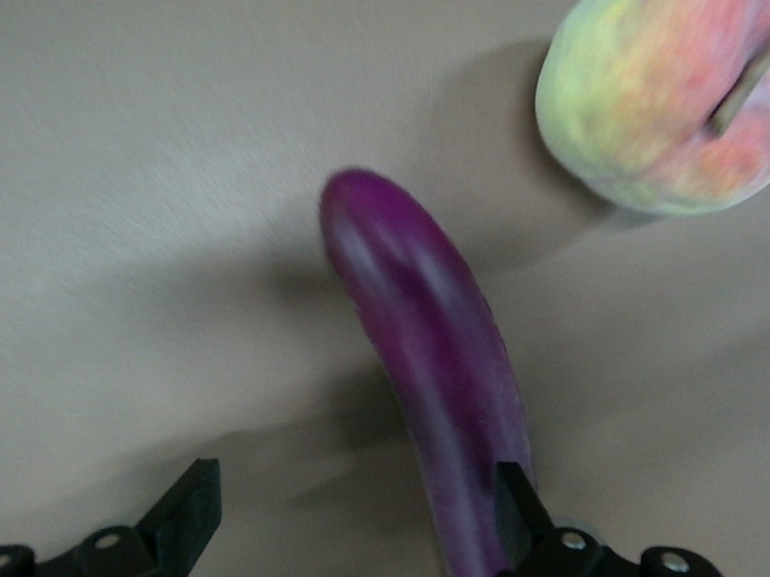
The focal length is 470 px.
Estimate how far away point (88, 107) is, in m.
0.146
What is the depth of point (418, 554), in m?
0.187
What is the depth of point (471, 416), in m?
0.151
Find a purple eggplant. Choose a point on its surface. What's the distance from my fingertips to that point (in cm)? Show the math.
Where the fingertips would meet: at (359, 469), depth ≈ 16.4 cm
Purple eggplant: at (415, 295), depth ≈ 14.5 cm
Forward = object depth − fingertip depth = 14.5 − 16.4 = -1.9 cm
Right of the fingertips ≈ 1.9 cm
Down from the fingertips ≈ -6.2 cm
Distance = √(forward² + right² + down²) = √((-1.9)² + 1.9² + (-6.2)²) = 6.8 cm
